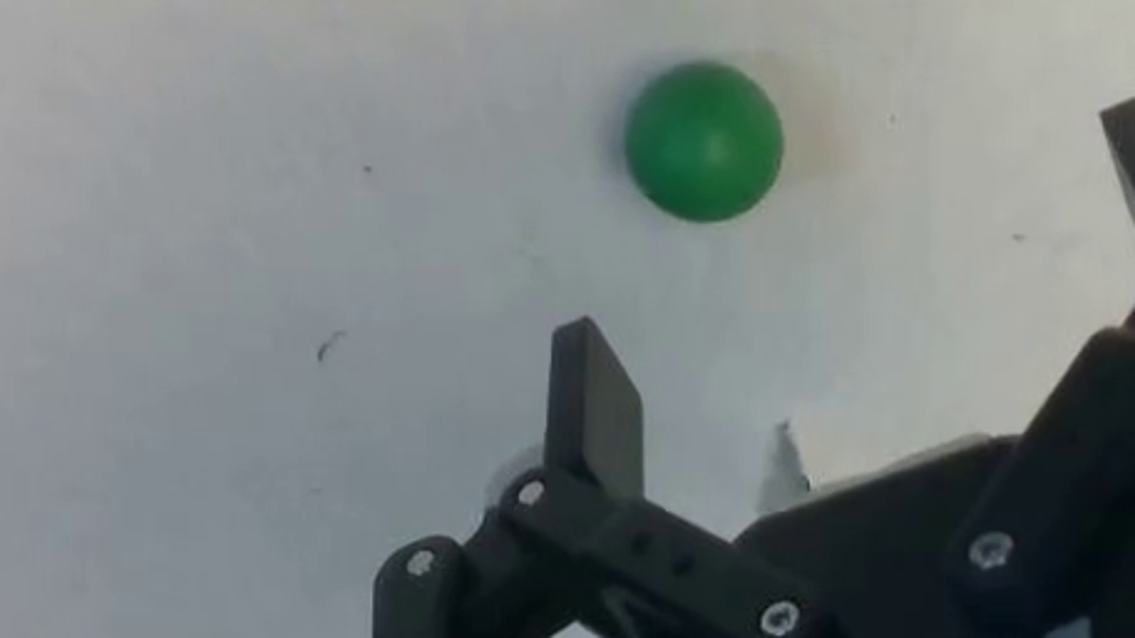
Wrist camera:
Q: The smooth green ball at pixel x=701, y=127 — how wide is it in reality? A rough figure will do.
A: 4 cm.
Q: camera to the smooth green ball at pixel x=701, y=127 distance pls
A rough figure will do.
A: 40 cm.
